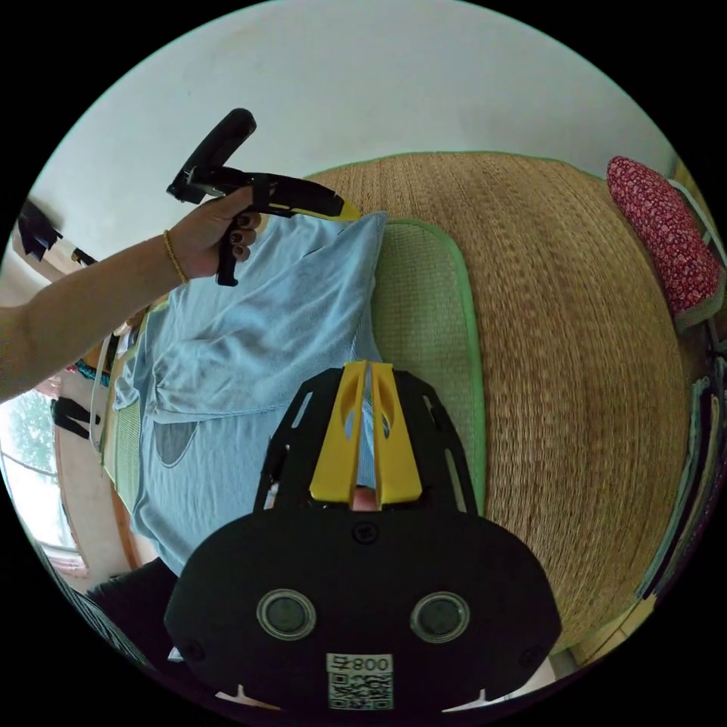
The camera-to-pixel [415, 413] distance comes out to 8.6 cm.
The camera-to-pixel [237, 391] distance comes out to 23.1 cm.
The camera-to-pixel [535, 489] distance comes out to 12.8 cm.
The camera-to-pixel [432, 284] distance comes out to 20.0 cm.
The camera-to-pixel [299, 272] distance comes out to 24.6 cm.
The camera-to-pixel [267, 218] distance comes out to 32.9 cm.
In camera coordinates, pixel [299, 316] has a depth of 22.8 cm.
